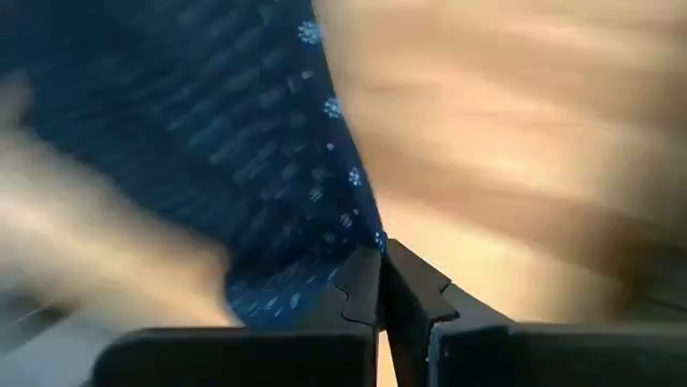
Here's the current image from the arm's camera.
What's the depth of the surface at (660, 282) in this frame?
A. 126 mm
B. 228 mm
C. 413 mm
B. 228 mm
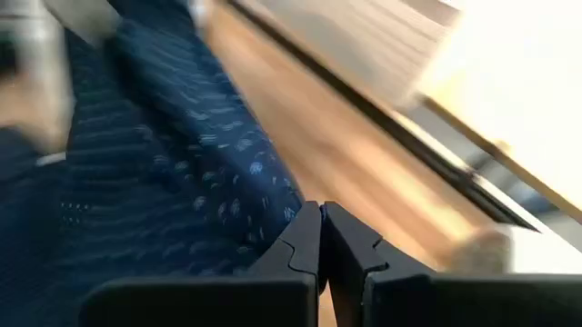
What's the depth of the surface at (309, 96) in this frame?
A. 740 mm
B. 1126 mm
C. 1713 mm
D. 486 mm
D. 486 mm
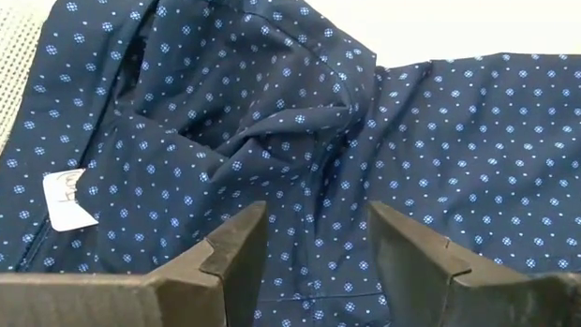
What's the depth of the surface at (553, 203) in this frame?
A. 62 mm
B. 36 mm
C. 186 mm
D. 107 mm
C. 186 mm
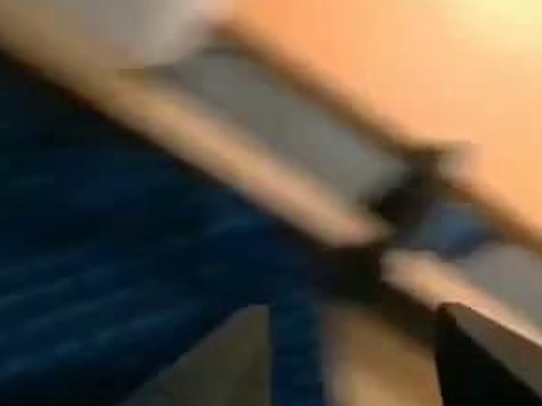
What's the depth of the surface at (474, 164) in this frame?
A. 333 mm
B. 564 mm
A. 333 mm
